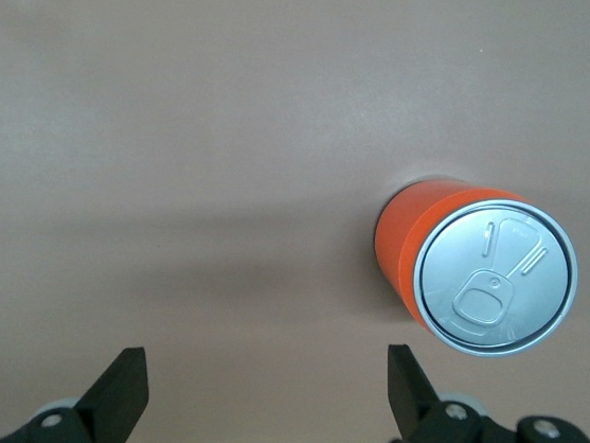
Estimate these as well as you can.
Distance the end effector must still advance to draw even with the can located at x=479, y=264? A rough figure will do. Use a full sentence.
In the pointing direction, the distance still to close between the jaws and the can located at x=479, y=264 is 0.25 m.
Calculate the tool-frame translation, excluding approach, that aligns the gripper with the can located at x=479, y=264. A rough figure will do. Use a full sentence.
Aligning the claw with the can located at x=479, y=264 in the end effector's frame takes 0.20 m right and 0.03 m down.
